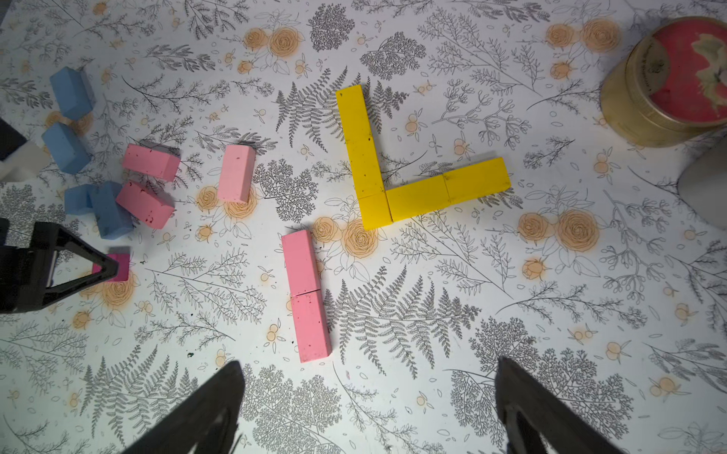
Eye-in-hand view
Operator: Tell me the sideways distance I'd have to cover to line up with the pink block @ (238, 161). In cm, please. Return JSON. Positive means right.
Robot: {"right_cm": -14.9}
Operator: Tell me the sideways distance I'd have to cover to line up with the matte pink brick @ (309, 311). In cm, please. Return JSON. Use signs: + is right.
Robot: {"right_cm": -6.1}
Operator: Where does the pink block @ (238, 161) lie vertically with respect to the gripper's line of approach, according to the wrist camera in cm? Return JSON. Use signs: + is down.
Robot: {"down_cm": -2.2}
